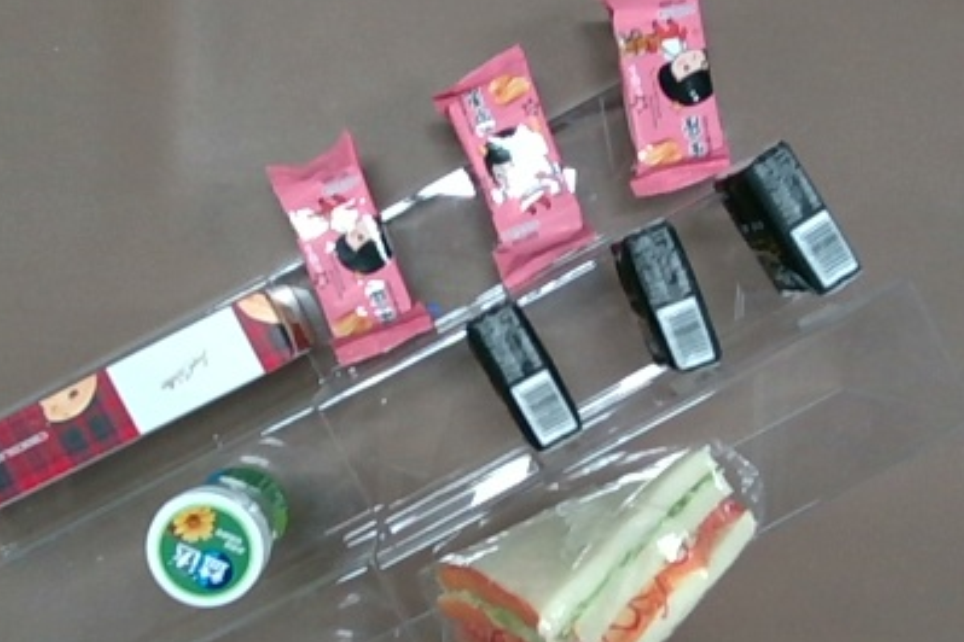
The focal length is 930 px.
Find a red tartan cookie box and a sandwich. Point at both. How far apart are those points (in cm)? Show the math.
Red tartan cookie box: at (257, 336), depth ≈ 48.1 cm
Sandwich: at (573, 597), depth ≈ 35.2 cm
Gap across the image ≈ 17.9 cm
Depth gap = 48.1 - 35.2 = 12.9 cm
Straight-line distance = √(gap across the image² + depth gap²) = √(17.9² + 12.9²) = 22.1 cm
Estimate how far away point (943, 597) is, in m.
0.60
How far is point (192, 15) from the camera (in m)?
0.58
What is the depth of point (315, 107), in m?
0.58
